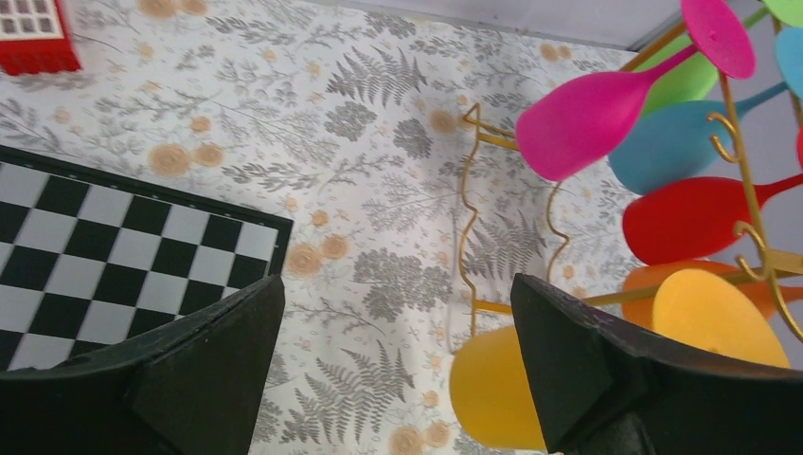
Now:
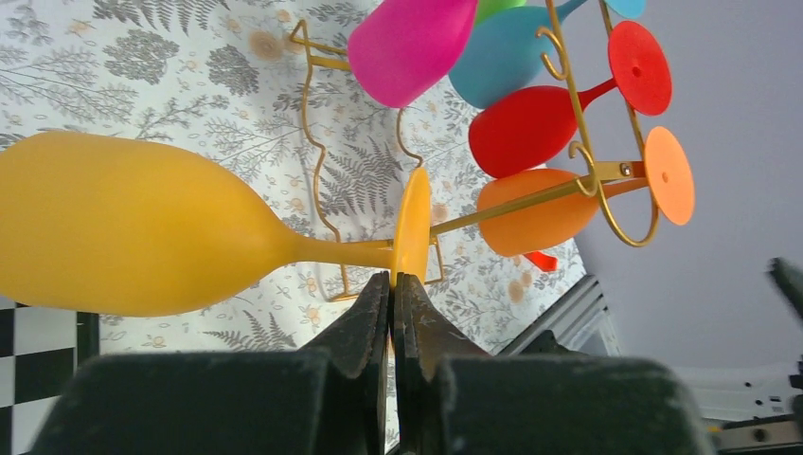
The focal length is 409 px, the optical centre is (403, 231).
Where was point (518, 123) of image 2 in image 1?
[680, 211]
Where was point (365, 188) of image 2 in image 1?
[507, 256]
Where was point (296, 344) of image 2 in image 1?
[415, 386]
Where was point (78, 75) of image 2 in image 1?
[305, 129]
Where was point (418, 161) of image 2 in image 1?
[564, 241]
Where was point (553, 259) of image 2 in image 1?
hidden
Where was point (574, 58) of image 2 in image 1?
[761, 162]
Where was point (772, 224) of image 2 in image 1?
out of view
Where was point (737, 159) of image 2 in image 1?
out of view
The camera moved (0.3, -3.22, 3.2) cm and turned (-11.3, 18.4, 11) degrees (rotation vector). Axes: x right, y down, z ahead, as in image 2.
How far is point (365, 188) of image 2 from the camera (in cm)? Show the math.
Match in image 1: (507, 256)
Lens distortion: small
Without the rotation = (507, 256) rotated by (11.3, -18.4, -11) degrees = (369, 168)
Parallax in y = 168 - 188 = -20 px
Pixels from centre = 168 - 231 = -63 px
Depth = (focal length * move down - pixels from centre * move ahead) / parallax = (409 * (-3.22) - (-63) * 3.2) / (-20) = (-1316.98 - (-201.6)) / (-20) = -1115.38 / (-20) = 55.8 cm
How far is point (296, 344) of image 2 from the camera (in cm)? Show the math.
Match in image 1: (415, 386)
Lens distortion: small
Without the rotation = (415, 386) rotated by (11.3, -18.4, -11) degrees = (305, 310)
Parallax in y = 310 - 344 = -34 px
Pixels from centre = 310 - 231 = 79 px
Depth = (focal length * move down - pixels from centre * move ahead) / parallax = (409 * (-3.22) - 79 * 3.2) / (-34) = (-1316.98 - 252.8) / (-34) = -1569.78 / (-34) = 46.2 cm
